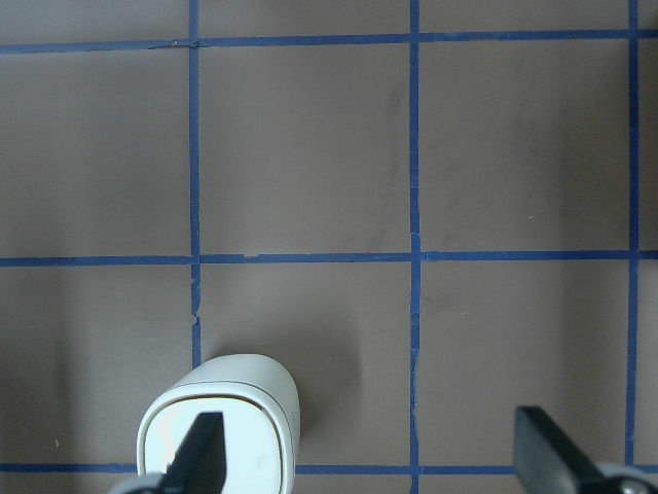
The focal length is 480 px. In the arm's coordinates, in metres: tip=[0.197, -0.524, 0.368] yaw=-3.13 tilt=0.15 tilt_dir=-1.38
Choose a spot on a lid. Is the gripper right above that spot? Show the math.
Lid: pixel (250, 431)
Where the gripper would land: (352, 309)
Gap right in the picture ≈ -0.089 m
Gap up in the picture ≈ -0.087 m
Picture right, in the arm's axes = (cos(yaw), sin(yaw)) = (cos(-3.13), sin(-3.13)) = (-1.000, -0.012)
Picture up, in the arm's axes = (-sin(yaw), cos(yaw)) = (0.012, -1.000)
Move = gap right × picture right + gap up × picture up = -0.089 × (-1.000, -0.012) + (-0.087) × (0.012, -1.000) = (0.088, 0.088) m
Goal = tip + move = (0.197, -0.524) + (0.088, 0.088) = (0.285, -0.436) m
Distance to move = √(0.088² + 0.088²) = 0.124 m
Lined up (within 0.02 m)? 0.124 ≥ 0.02, so no
